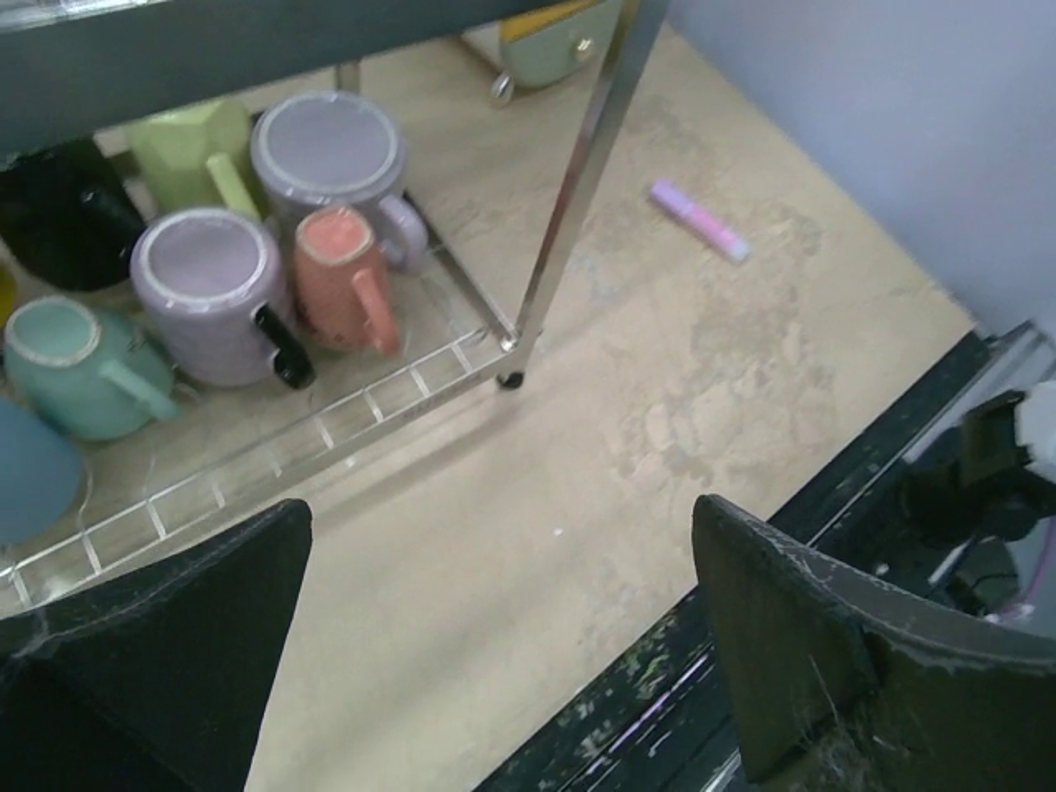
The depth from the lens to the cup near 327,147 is 43.5 centimetres.
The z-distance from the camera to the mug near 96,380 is 37.4 centimetres.
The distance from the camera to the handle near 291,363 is 40.6 centimetres.
